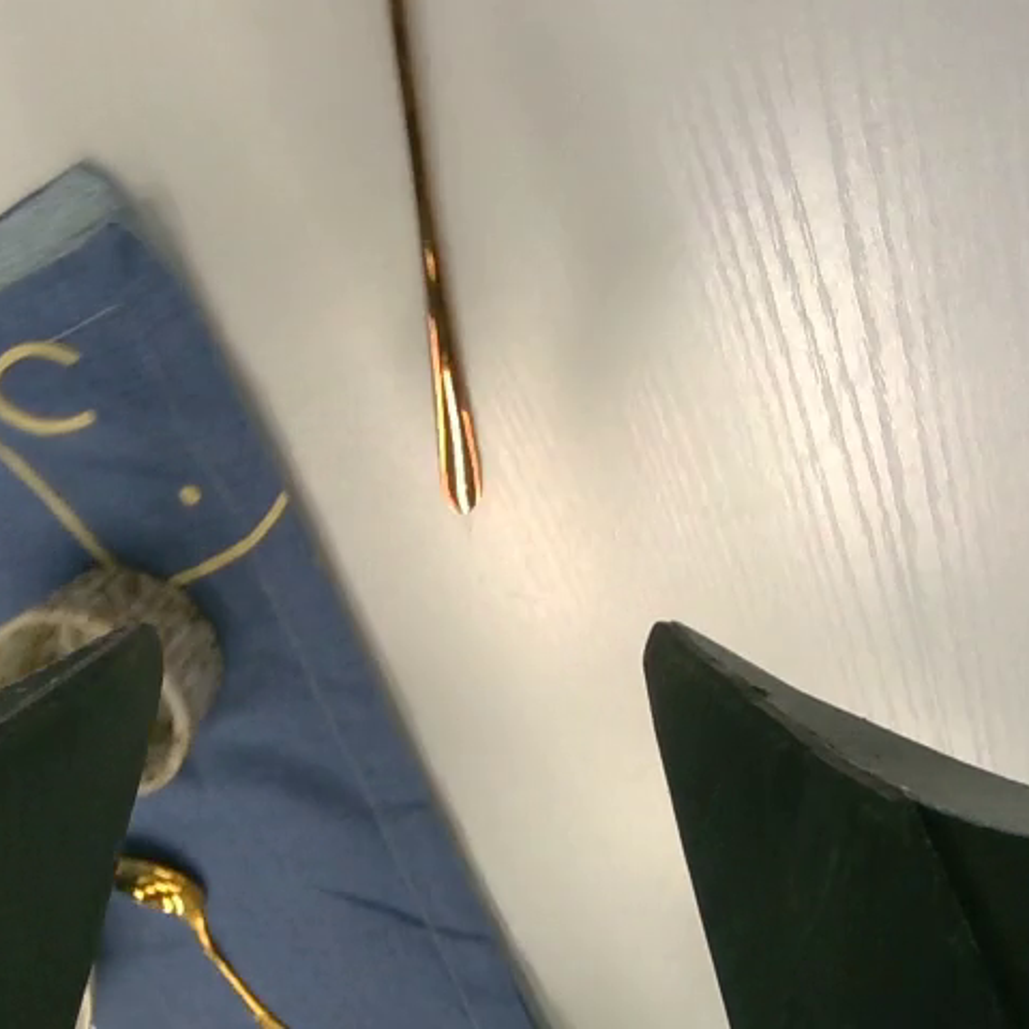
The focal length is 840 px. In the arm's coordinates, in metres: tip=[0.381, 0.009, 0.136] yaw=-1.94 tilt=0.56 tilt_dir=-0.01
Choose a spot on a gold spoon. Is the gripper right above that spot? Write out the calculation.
Gold spoon: at (157, 888)
Spot straight below the gripper: (484, 470)
Error right in the picture ≈ -0.127 m
Error up in the picture ≈ -0.185 m
Picture right, in the arm's axes = (cos(yaw), sin(yaw)) = (cos(-1.94), sin(-1.94)) = (-0.361, -0.933)
Picture up, in the arm's axes = (-sin(yaw), cos(yaw)) = (0.933, -0.361)
Move = error right × picture right + error up × picture up = -0.127 × (-0.361, -0.933) + (-0.185) × (0.933, -0.361) = (-0.127, 0.185) m
Target = tip + move = (0.381, 0.009) + (-0.127, 0.185) = (0.254, 0.194) m
Distance to move = √((-0.127)² + 0.185²) = 0.224 m
Lined up (within 0.02 m)? 0.224 ≥ 0.02, so no
